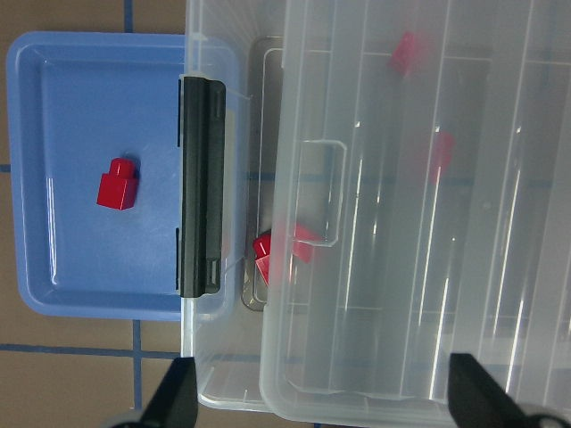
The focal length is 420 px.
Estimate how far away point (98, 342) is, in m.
0.557
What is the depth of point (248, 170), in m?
0.492
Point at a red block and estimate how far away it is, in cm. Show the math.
Position in the image: (118, 186)
Edge pixels: (114, 208), (123, 158)
Apparent span = sqrt((123 - 114)**2 + (208 - 158)**2) = 51 px
True span ~ 6.1 cm
Depth = focal length * true span / apparent span = 420 * 6.1 / 51 = 50.2 cm
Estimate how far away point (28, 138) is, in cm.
49.6
